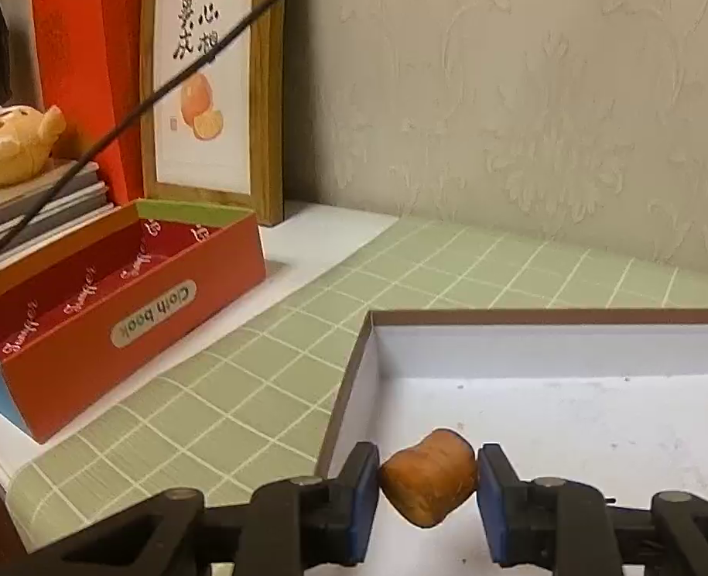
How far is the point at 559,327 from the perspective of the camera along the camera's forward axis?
29.7 centimetres

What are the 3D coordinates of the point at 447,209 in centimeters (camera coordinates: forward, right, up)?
(55.9, 9.1, 7.7)

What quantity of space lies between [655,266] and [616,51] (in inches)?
6.98

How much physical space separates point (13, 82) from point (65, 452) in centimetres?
111.0

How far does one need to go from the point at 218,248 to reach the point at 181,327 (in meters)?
0.06

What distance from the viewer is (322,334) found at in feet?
1.26

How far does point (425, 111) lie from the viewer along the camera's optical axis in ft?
1.73

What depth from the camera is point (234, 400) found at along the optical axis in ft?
1.08

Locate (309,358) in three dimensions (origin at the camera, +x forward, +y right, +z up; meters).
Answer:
(0.360, -0.028, -0.044)

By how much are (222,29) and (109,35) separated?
19.4 centimetres

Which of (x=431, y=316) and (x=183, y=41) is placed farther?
(x=183, y=41)

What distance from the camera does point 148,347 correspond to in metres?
0.38

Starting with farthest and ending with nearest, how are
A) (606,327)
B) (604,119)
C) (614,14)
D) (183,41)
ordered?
(183,41), (604,119), (614,14), (606,327)

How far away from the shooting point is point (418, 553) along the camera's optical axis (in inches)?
8.63

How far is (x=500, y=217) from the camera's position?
52.6 cm

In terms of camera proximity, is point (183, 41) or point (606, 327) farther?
point (183, 41)

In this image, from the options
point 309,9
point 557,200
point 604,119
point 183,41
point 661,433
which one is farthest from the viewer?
point 183,41

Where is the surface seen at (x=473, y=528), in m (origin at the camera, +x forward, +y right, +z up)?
(0.227, 0.049, -0.102)

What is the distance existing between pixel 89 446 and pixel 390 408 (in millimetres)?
177

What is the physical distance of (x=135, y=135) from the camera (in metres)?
0.71

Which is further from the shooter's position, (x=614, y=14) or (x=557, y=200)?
(x=557, y=200)

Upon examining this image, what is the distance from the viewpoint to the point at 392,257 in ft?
1.56

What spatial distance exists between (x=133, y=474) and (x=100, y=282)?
0.921ft
